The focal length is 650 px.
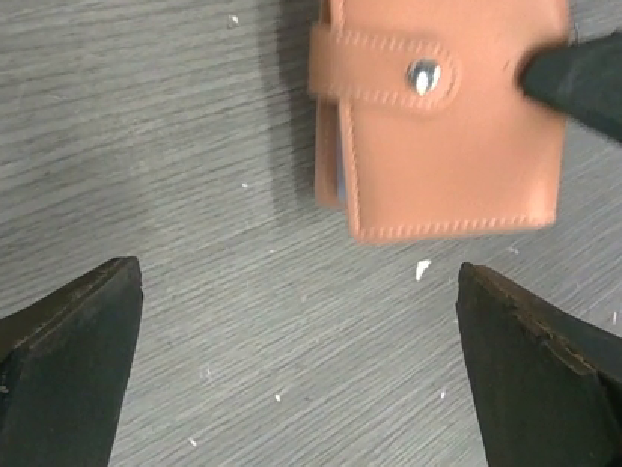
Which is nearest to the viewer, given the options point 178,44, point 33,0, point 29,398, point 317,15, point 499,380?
point 29,398

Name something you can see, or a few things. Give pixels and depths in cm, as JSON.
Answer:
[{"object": "holder", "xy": [446, 56], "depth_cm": 19.4}]

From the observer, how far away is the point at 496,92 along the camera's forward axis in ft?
0.657

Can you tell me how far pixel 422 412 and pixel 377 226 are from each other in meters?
0.116

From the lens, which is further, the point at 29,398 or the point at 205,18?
the point at 205,18

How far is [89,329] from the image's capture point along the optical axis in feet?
0.377

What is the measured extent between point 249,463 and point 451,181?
0.120 metres

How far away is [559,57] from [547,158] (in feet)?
0.106

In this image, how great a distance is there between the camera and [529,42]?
0.643ft

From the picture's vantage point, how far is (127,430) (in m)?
0.201

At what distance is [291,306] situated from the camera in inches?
9.21

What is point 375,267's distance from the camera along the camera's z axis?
25.7 cm

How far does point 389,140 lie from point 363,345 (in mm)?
93

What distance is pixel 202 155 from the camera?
20.1cm

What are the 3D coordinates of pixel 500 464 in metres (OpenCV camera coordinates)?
(0.034, 0.042, 0.120)

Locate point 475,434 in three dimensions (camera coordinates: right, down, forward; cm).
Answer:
(7.9, 9.6, 31.8)

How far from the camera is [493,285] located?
0.124 meters

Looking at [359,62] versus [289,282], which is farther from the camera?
[289,282]
